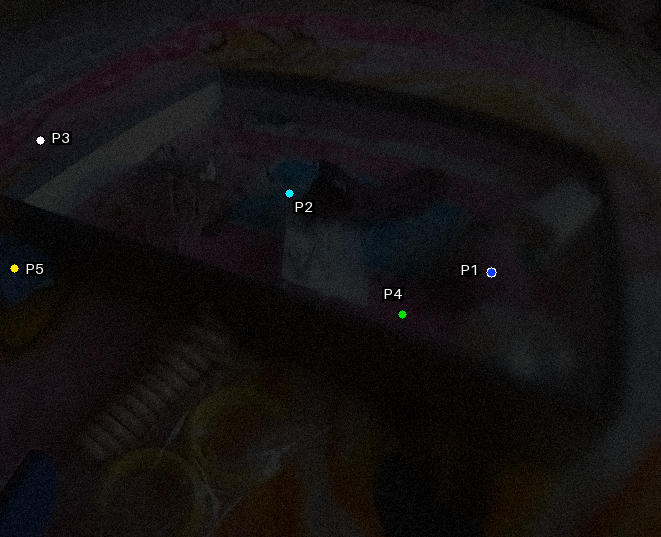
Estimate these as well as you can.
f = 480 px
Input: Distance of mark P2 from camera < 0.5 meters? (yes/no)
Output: yes
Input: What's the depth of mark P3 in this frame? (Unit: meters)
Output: 0.372
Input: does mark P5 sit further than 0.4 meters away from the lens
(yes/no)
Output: no
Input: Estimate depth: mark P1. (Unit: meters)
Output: 0.193
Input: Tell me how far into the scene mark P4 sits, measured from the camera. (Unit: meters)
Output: 0.209
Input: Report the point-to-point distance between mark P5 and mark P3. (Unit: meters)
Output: 0.245
